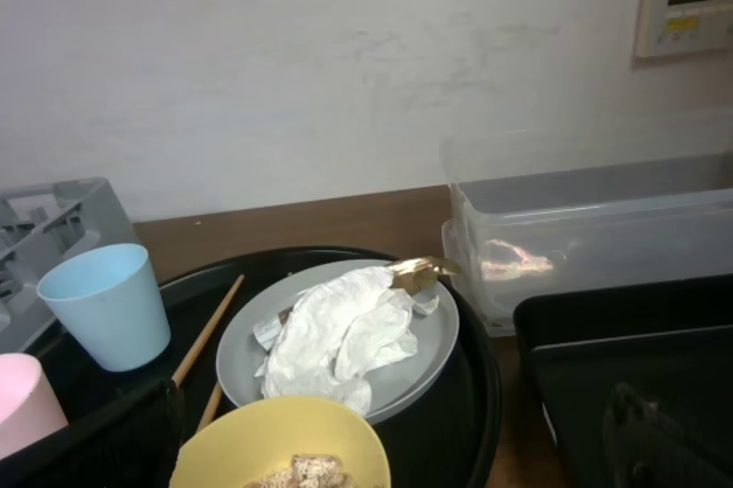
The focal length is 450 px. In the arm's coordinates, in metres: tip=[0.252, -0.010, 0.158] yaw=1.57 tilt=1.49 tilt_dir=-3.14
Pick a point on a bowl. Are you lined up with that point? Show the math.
Bowl: pixel (286, 440)
Spot straight below the gripper: below the picture
Gap right in the picture ≈ -0.079 m
Gap up in the picture ≈ 0.102 m
Picture right, in the arm's axes = (cos(yaw), sin(yaw)) = (cos(1.57), sin(1.57)) = (0.001, 1.000)
Picture up, in the arm's axes = (-sin(yaw), cos(yaw)) = (-1.000, 0.001)
Move = gap right × picture right + gap up × picture up = -0.079 × (0.001, 1.000) + 0.102 × (-1.000, 0.001) = (-0.102, -0.079) m
New position = tip + move = (0.252, -0.010) + (-0.102, -0.079) = (0.150, -0.089) m
Distance to move = √((-0.102)² + (-0.079)²) = 0.129 m
Lined up (within 0.02 m)? 0.129 ≥ 0.02, so no
